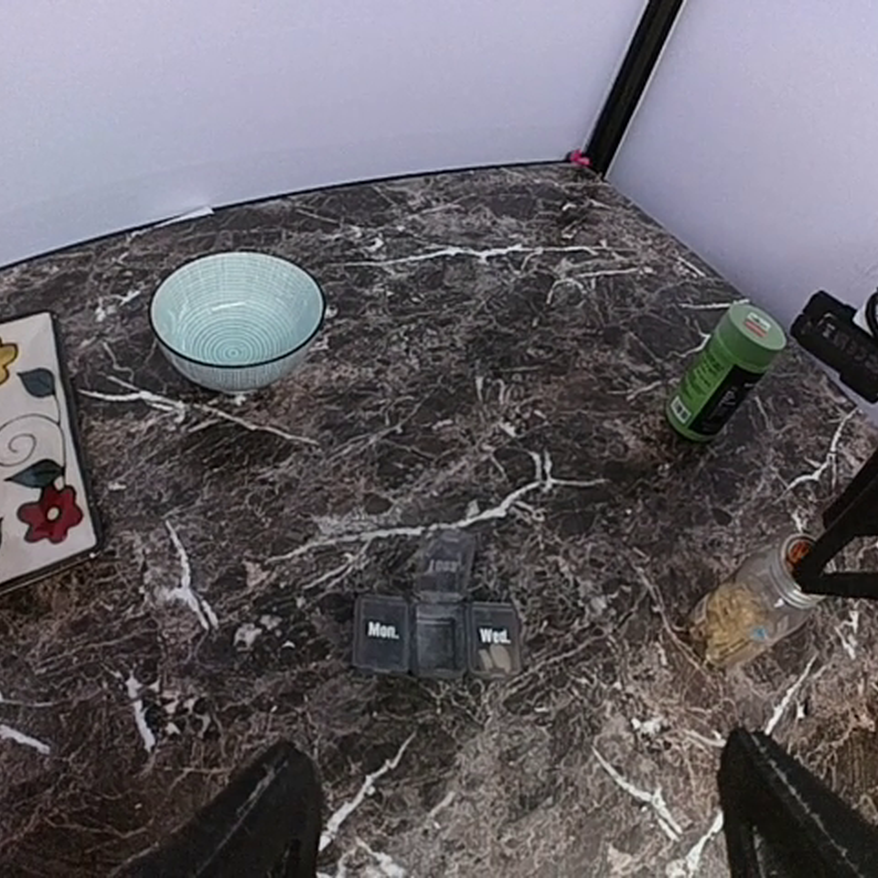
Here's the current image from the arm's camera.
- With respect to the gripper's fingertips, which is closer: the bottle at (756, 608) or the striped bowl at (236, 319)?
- The bottle.
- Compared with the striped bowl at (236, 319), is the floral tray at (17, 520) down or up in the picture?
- Down.
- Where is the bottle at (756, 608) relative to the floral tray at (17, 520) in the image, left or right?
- Right.
